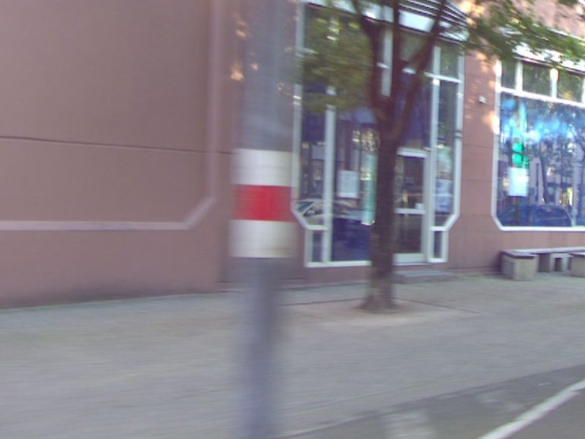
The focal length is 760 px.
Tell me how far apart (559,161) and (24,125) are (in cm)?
1146

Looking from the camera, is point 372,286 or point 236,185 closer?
point 372,286

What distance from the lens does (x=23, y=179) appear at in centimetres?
1036

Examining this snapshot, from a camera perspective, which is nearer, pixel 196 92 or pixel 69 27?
pixel 69 27

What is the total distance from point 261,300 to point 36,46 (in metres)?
4.35

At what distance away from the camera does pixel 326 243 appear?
1300cm

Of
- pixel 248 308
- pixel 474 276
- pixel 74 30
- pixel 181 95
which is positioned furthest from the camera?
pixel 474 276

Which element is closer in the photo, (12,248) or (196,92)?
(12,248)

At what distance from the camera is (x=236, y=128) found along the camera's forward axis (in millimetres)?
11946

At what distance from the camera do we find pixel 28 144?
1037 centimetres

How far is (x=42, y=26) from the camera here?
34.1 feet

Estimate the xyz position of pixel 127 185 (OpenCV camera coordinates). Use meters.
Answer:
(-2.28, -0.47, 11.13)

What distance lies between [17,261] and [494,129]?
9.42 m

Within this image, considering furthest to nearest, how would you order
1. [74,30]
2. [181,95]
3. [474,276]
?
[474,276] > [181,95] > [74,30]

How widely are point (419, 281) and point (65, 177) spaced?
604cm

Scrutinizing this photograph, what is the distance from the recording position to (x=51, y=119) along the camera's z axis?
414 inches

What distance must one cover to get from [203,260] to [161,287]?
2.46 ft

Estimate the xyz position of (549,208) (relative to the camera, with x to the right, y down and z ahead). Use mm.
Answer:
(5877, -233, 16714)

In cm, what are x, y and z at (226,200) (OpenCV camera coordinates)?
(-97, -28, 1190)

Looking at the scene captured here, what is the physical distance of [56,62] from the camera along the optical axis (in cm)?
1055

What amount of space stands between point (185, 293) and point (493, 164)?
284 inches

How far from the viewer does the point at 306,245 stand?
41.8 ft

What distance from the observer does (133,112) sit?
36.6 ft
